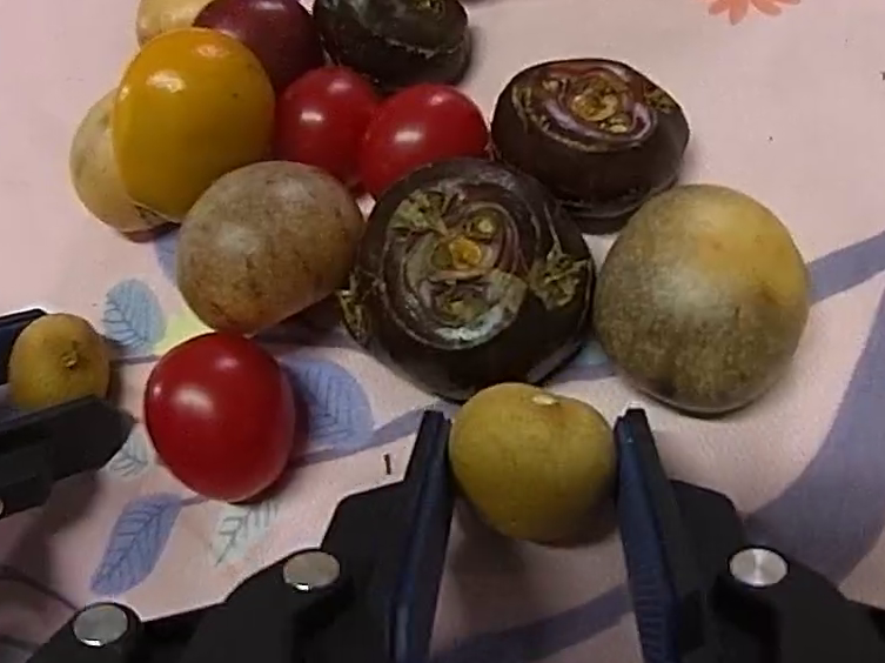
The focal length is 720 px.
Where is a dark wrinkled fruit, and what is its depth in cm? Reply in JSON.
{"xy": [471, 278], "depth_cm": 12.8}
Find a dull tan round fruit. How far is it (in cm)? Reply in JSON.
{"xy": [701, 301], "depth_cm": 11.8}
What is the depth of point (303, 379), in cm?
14.8
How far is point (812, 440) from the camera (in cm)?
12.5
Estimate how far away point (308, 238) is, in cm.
13.4
